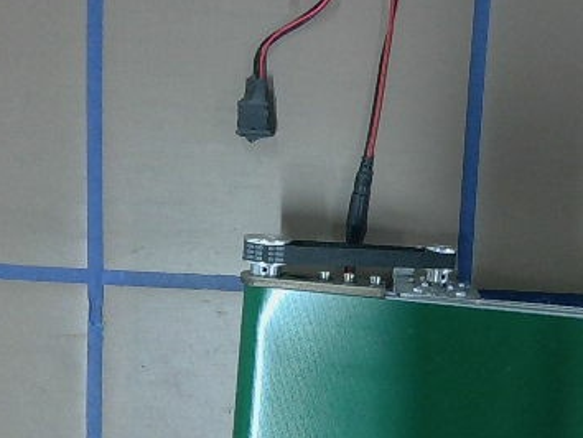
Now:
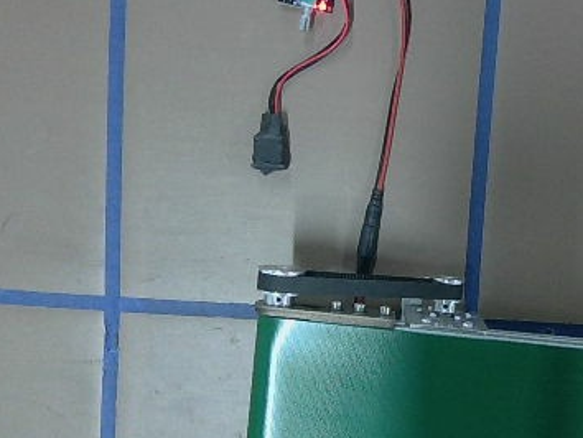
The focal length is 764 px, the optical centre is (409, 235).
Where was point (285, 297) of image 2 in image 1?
[272, 267]
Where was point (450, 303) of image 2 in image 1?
[443, 273]
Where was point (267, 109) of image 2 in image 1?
[252, 73]
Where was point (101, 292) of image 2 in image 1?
[84, 264]
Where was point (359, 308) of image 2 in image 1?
[349, 278]
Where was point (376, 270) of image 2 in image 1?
[366, 240]
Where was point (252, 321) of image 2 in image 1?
[239, 293]
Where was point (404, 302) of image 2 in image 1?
[396, 272]
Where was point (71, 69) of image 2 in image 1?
[48, 34]
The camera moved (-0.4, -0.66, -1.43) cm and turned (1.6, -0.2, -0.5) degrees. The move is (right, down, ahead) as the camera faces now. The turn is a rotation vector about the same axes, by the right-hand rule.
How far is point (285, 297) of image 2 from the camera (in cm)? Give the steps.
In image 1: (272, 267)
Lens distortion: small
Corrected for the turn = (272, 267) rotated by (-1.6, 0.2, 0.5) degrees = (274, 287)
Parallax in x = 274 - 285 = -11 px
Pixels from centre = 274 - 409 = -135 px
Depth = (focal length * move right - pixels from centre * move ahead) / parallax = (764 * (-0.4) - (-135) * (-1.43)) / (-11) = (-305.6 - 193.05) / (-11) = -498.65 / (-11) = 45.3 cm
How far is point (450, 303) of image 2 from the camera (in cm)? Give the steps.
In image 1: (443, 273)
Lens distortion: small
Corrected for the turn = (443, 273) rotated by (-1.6, 0.2, 0.5) degrees = (445, 295)
Parallax in y = 295 - 303 = -8 px, too small to triangulate
Depth by eye: about 47.6 cm
